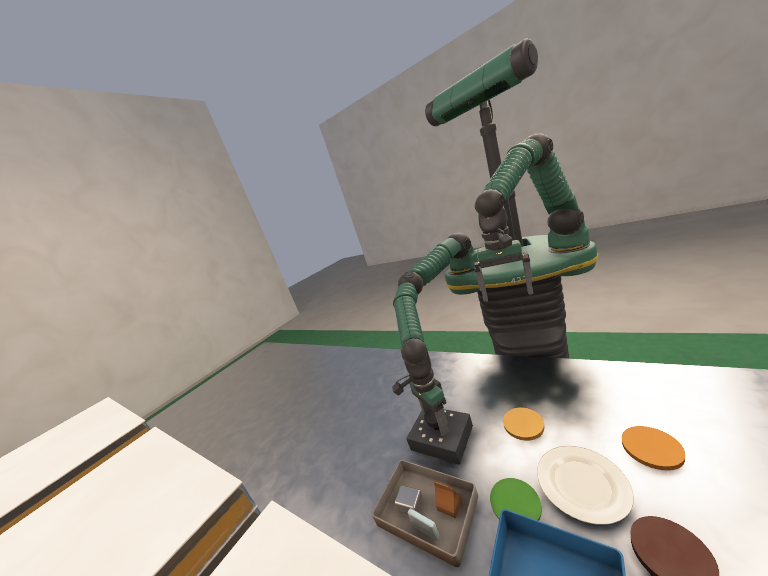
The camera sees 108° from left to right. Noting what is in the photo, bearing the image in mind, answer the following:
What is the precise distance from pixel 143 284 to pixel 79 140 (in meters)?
1.757

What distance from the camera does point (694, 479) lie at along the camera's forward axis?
0.593 m

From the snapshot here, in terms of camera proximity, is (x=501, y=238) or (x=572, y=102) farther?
(x=572, y=102)

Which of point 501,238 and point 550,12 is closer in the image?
point 501,238

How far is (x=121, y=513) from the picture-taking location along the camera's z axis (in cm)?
60.5

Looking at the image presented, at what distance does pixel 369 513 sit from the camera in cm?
73.7

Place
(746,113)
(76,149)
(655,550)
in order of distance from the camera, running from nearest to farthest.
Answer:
(655,550)
(76,149)
(746,113)

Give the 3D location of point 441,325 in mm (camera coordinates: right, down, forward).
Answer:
(673, 439, 3287)

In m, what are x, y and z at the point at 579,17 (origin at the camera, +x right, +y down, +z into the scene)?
(2.699, -3.734, 3.876)

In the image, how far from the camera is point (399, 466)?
2.624ft

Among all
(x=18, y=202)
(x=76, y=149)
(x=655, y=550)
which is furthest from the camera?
(x=76, y=149)

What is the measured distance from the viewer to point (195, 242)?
413.8 centimetres

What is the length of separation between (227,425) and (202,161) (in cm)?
445.9

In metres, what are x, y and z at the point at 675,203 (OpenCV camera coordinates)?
(4.311, -1.250, 4.153)

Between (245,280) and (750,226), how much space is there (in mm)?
6664

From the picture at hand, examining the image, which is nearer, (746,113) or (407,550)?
(407,550)

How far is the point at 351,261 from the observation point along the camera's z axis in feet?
30.094

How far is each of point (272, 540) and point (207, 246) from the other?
4.678 meters

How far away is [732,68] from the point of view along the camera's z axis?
3.419 meters

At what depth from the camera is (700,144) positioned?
12.455ft

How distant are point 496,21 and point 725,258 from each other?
4.431 meters

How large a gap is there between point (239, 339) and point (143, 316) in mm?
1290

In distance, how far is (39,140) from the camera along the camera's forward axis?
3.010 meters
